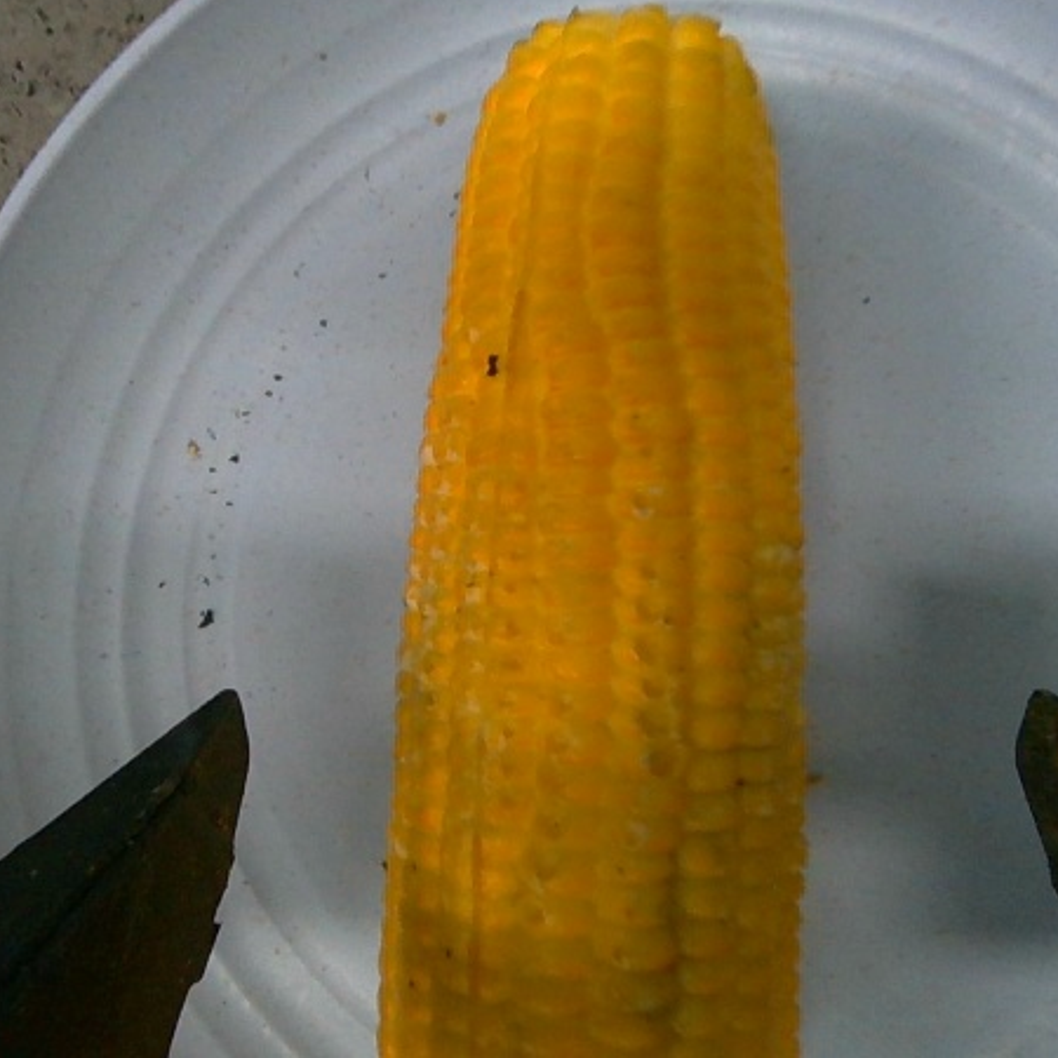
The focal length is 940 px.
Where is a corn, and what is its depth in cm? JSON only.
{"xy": [600, 777], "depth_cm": 9.4}
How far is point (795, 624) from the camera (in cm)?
10.5
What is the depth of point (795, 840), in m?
0.103
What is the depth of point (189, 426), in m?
0.144
